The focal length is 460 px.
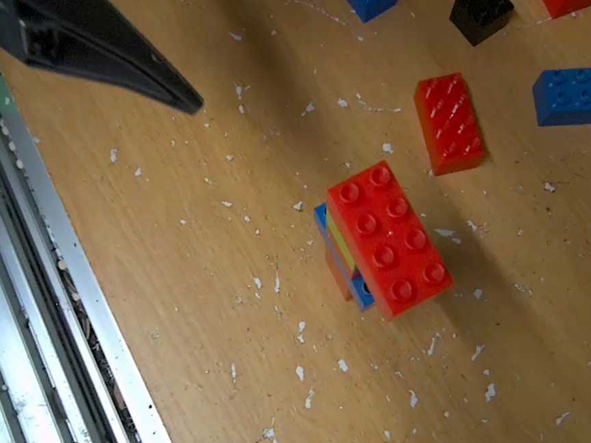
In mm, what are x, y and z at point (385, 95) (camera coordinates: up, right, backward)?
(88, 69, -367)

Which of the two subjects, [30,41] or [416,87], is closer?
[30,41]

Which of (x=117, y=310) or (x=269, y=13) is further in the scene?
(x=269, y=13)

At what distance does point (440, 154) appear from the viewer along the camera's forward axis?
0.329 meters

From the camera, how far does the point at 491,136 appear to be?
1.150 feet

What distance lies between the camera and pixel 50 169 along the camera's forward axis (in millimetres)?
364

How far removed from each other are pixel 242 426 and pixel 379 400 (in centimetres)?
9.2

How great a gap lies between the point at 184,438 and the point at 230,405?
1.46 inches

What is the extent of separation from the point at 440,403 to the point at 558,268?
0.119m

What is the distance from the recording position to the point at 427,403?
291mm

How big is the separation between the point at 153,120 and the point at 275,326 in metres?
0.184

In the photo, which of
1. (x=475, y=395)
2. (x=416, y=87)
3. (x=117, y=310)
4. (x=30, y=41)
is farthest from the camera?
(x=416, y=87)

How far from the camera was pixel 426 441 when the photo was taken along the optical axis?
283mm

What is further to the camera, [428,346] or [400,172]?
[400,172]

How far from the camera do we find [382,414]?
290 millimetres

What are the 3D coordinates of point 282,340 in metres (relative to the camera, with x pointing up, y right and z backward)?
(-0.078, -0.009, -0.310)

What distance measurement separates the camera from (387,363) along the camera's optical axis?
0.301 metres

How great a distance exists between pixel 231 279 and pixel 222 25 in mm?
203

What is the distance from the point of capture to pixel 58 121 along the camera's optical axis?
14.89 inches

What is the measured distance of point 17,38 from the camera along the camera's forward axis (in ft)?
0.636

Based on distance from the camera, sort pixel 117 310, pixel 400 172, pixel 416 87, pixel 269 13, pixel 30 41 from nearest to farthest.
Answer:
pixel 30 41 < pixel 117 310 < pixel 400 172 < pixel 416 87 < pixel 269 13

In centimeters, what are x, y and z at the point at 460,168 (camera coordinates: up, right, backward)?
(3.4, 11.8, -33.8)

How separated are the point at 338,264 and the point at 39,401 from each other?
0.226 m
